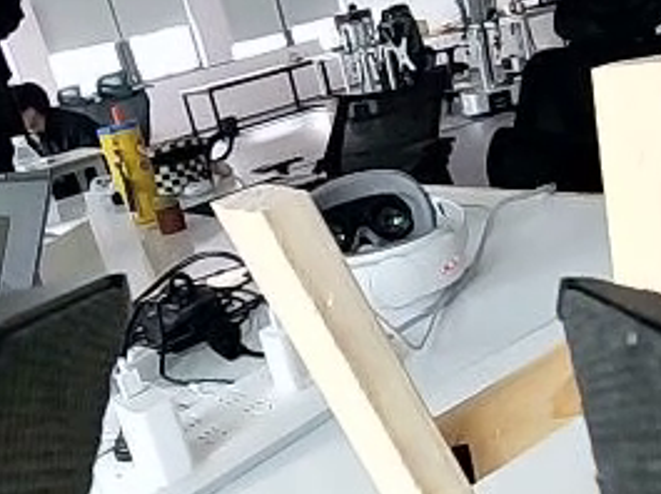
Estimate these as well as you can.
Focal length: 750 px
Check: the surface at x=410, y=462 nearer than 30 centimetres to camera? yes
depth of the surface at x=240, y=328 81.1 centimetres
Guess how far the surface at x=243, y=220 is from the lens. 22.4 centimetres
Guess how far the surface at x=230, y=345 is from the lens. 76.4 centimetres
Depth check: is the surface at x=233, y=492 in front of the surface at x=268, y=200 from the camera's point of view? no
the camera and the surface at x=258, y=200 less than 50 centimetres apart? yes
